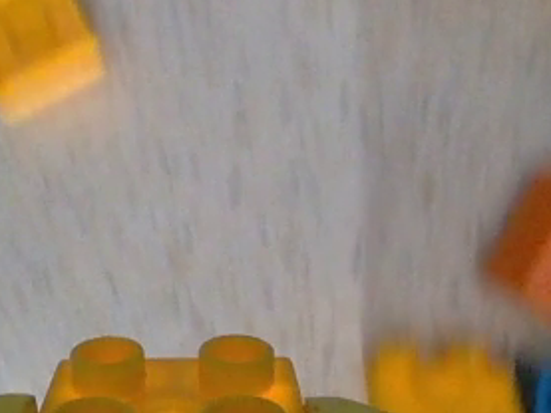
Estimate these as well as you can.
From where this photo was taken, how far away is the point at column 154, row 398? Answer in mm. 88
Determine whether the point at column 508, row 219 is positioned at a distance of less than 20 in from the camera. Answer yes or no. yes
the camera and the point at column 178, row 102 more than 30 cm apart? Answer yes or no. no
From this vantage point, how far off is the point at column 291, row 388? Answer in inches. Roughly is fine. 4
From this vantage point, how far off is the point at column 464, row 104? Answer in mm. 200
